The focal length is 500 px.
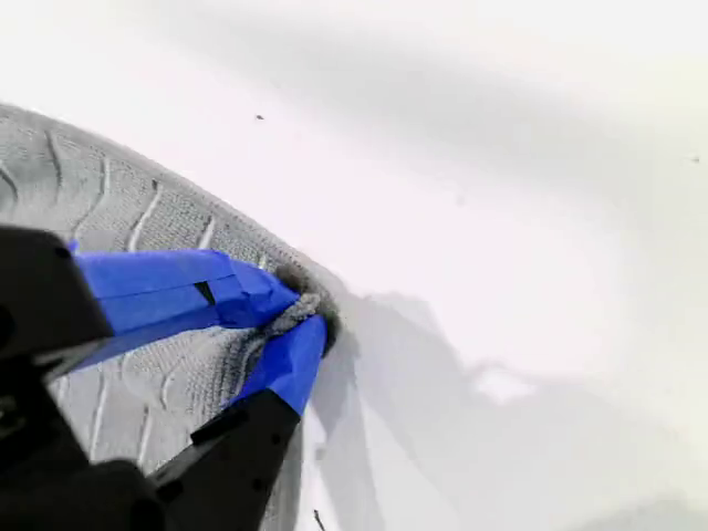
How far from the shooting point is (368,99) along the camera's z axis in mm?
193

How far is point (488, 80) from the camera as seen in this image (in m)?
0.185

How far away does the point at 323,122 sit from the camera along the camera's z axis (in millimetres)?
196

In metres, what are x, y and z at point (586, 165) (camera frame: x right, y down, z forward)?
(0.080, -0.035, 0.176)

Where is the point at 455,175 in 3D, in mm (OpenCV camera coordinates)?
(36, -33, 183)

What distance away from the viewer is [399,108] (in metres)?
0.190

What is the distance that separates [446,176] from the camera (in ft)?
0.603

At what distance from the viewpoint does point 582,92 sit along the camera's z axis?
178 mm

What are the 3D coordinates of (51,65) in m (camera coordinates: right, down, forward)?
(-0.144, -0.093, 0.235)

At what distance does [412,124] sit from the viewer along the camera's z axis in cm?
18.9

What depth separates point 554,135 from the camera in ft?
0.587

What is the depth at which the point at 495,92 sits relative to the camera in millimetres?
184
